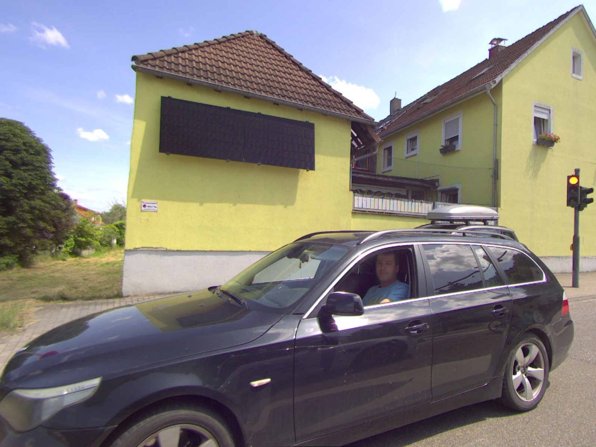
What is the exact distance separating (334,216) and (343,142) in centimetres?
186

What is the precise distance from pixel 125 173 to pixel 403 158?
13060 millimetres

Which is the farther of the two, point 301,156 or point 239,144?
point 301,156

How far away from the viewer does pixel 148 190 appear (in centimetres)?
764

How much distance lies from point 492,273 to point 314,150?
610cm

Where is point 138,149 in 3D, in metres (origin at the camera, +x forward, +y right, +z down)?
(7.57, -3.19, -1.41)

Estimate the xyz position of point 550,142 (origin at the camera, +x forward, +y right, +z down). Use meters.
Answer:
(12.88, 9.22, -2.82)

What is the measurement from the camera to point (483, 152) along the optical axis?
40.8 feet

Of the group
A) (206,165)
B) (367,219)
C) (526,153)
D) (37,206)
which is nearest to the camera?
(206,165)

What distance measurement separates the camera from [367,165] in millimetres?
20169

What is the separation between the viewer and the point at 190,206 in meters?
7.96

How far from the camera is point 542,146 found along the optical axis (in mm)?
12677

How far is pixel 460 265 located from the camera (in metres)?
2.86

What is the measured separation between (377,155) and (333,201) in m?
11.4

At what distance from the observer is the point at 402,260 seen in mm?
2914

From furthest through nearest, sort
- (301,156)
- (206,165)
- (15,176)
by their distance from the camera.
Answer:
(15,176) > (301,156) > (206,165)

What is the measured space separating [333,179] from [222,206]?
9.44 feet

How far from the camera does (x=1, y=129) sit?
3104 centimetres

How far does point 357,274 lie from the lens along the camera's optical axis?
4193 mm

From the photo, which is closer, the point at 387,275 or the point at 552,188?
the point at 387,275

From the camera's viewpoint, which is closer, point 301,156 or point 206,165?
point 206,165

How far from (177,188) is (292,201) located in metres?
2.60

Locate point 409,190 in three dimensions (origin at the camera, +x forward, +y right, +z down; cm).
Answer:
(1649, 511, -143)
